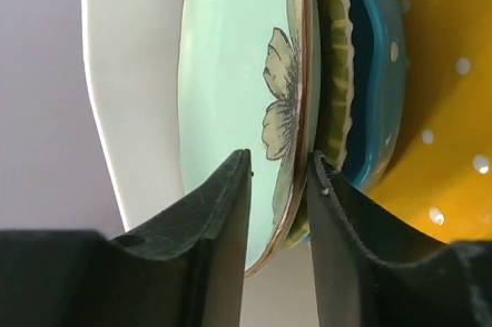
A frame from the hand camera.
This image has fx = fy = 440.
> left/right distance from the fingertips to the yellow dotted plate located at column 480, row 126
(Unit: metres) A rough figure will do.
Right 0.08 metres
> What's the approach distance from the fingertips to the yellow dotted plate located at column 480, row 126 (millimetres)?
Approximately 24 millimetres
